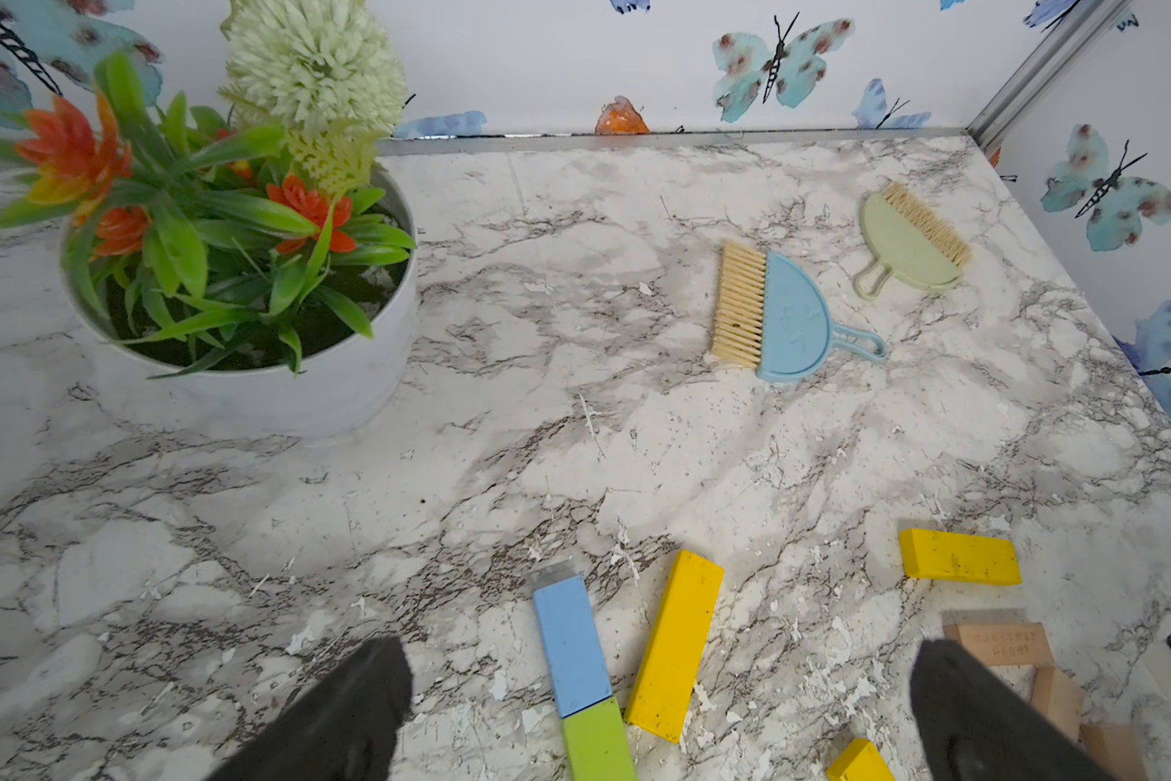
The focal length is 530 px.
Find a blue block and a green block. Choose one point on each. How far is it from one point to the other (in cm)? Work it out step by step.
Blue block: at (572, 644), depth ≈ 28.7 cm
Green block: at (603, 769), depth ≈ 26.6 cm
Difference across the image ≈ 5.2 cm
Depth difference = 28.7 − 26.6 = 2.1 cm
Total distance = √(difference across the image² + depth difference²) = √(5.2² + 2.1²) = 5.6 cm
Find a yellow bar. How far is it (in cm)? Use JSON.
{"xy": [682, 628], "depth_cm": 30.5}
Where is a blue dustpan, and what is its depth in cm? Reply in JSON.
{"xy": [803, 333], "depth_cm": 44.5}
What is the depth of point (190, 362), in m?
0.21
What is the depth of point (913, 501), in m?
0.41
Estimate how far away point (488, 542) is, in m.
0.31
